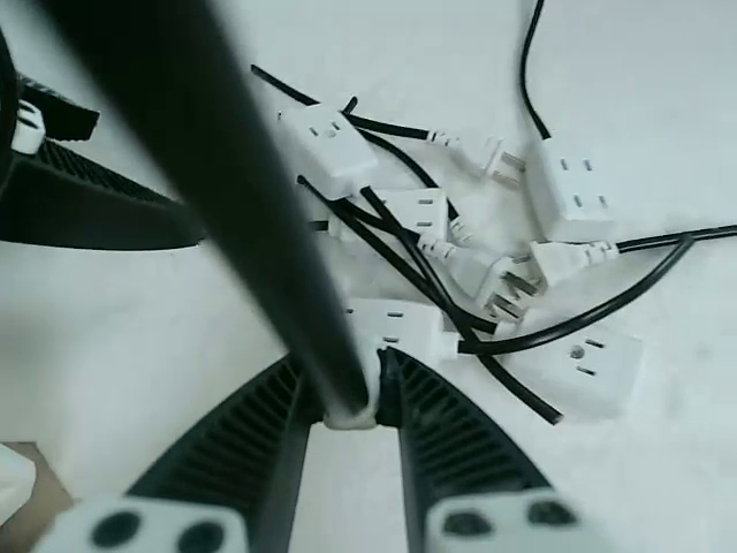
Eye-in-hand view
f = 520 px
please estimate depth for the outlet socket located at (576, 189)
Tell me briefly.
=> The camera is separated from the outlet socket located at (576, 189) by 228 mm.
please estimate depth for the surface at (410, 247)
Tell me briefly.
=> The camera is separated from the surface at (410, 247) by 223 mm.
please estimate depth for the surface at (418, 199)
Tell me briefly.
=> The camera is separated from the surface at (418, 199) by 237 mm.
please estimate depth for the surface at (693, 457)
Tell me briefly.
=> The camera is separated from the surface at (693, 457) by 199 mm.
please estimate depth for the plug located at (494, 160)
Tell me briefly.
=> The camera is separated from the plug located at (494, 160) by 254 mm.
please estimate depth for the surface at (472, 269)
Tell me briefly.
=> The camera is separated from the surface at (472, 269) by 219 mm.
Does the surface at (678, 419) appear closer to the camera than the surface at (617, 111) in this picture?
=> Yes.
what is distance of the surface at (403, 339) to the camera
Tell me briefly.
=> The distance from the camera to the surface at (403, 339) is 211 mm.
